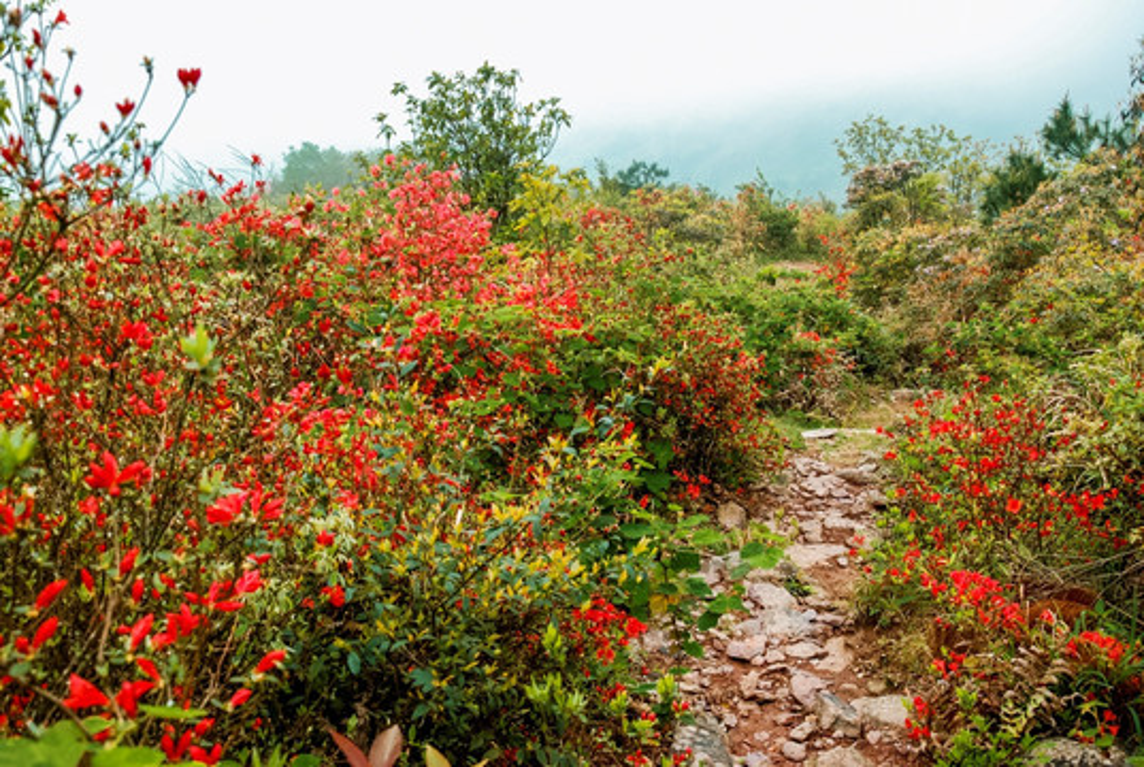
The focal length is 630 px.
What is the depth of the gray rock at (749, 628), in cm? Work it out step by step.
Endpoints: (733, 629), (764, 626)
Real span ≈ 18.8 cm
Span in the image = √((764 − 733)² + (629 − 626)²) = 31 px
Depth = focal length × real span ÷ span in the image = 630 × 18.8 ÷ 31 = 382.1 cm
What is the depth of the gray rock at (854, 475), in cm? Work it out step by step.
Endpoints: (837, 475), (876, 475)
Real span ≈ 35.0 cm
Span in the image = 876 − 837 = 39 px
Depth = focal length × real span ÷ span in the image = 630 × 35.0 ÷ 39 = 565.4 cm
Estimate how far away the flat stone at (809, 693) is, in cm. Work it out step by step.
Endpoints: (791, 673), (825, 689)
Real span ≈ 20.3 cm
Span in the image = √((825 − 791)² + (689 − 673)²) = 38 px
Depth = focal length × real span ÷ span in the image = 630 × 20.3 ÷ 38 = 336.6 cm
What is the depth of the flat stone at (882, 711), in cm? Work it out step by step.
Endpoints: (853, 708), (908, 709)
Real span ≈ 27.0 cm
Span in the image = √((908 − 853)² + (709 − 708)²) = 55 px
Depth = focal length × real span ÷ span in the image = 630 × 27.0 ÷ 55 = 309.3 cm
